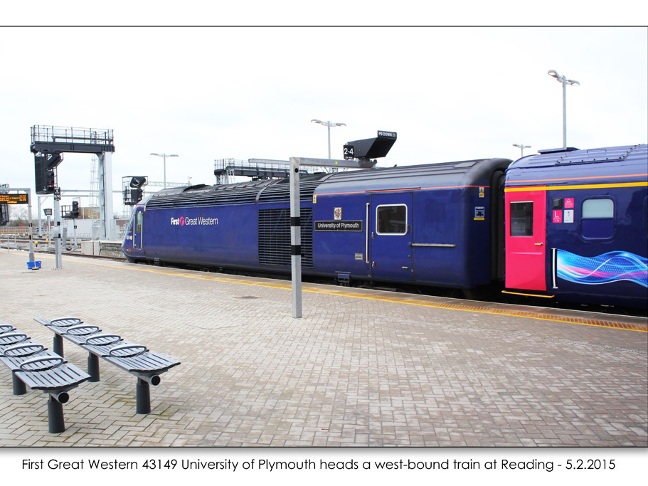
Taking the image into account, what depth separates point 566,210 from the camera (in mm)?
8928

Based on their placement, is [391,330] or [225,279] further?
[225,279]

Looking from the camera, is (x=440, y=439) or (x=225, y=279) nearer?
(x=440, y=439)

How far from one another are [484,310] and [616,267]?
6.97ft

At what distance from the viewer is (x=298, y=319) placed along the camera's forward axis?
8761 millimetres

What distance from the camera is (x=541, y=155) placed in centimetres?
972

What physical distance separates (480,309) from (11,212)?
24546 mm

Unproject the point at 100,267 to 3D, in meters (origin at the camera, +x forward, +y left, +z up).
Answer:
(18.99, 7.88, -0.85)

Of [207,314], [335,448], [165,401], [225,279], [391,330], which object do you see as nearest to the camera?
[335,448]

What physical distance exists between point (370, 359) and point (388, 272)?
5286 millimetres

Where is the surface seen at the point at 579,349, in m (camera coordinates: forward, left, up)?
(6.59, -3.09, -1.29)

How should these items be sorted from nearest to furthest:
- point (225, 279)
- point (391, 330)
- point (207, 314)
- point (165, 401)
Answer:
1. point (165, 401)
2. point (391, 330)
3. point (207, 314)
4. point (225, 279)

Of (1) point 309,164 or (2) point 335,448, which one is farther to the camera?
(1) point 309,164

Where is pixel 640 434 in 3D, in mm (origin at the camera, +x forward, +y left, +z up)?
(4172, -2426, -1467)

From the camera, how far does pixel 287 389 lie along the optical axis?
5.18m

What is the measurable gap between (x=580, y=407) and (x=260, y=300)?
22.9ft

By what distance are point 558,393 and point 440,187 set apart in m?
5.90

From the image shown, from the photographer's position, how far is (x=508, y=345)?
269 inches

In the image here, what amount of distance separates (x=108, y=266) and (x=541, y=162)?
49.9 ft

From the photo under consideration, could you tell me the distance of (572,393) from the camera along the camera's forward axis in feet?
16.5

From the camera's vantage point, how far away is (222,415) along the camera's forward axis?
4514 mm

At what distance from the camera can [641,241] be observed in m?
8.13

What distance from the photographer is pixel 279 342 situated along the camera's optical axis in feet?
23.4
